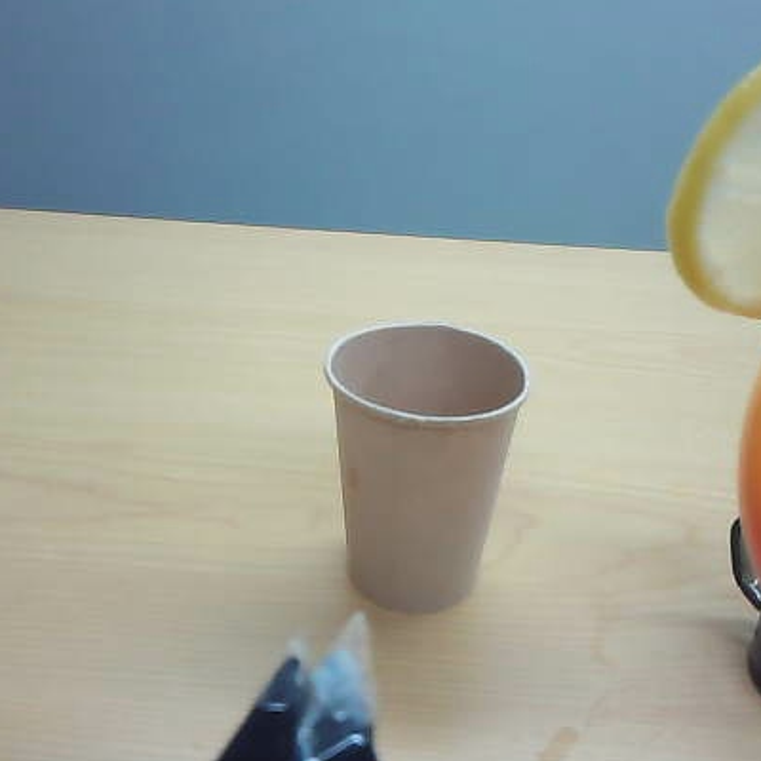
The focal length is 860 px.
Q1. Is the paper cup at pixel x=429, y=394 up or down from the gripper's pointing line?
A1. down

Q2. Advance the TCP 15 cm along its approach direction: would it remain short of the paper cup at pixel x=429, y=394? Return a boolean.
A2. true

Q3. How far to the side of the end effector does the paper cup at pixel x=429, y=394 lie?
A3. right 2.2 cm

